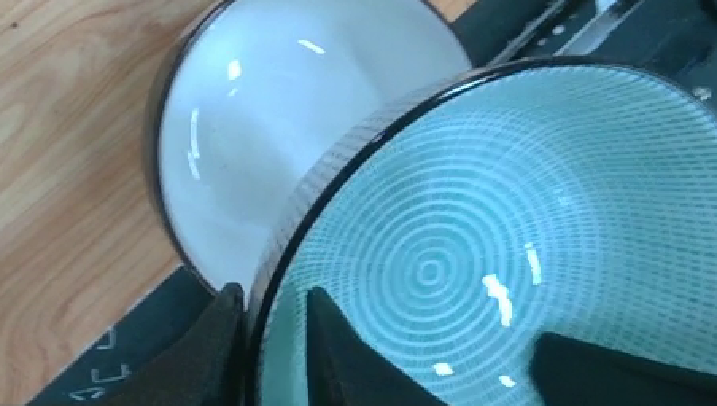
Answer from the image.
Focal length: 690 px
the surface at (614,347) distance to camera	18 centimetres.
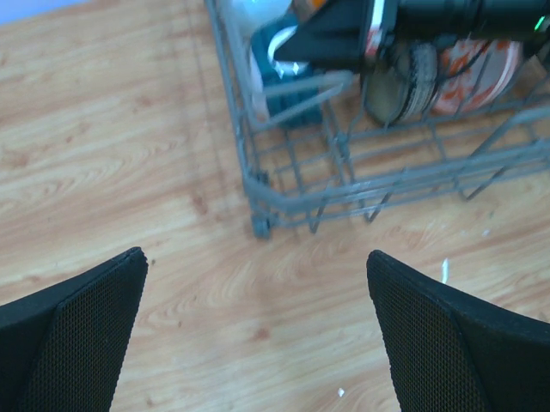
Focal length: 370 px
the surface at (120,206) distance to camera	45 centimetres.
